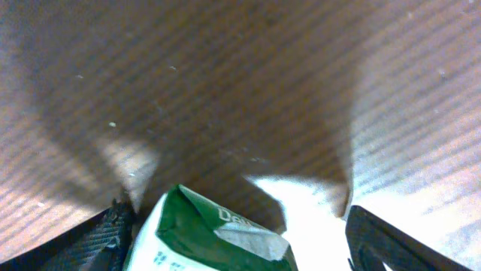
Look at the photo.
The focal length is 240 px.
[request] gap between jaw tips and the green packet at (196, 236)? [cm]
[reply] 2.7 centimeters
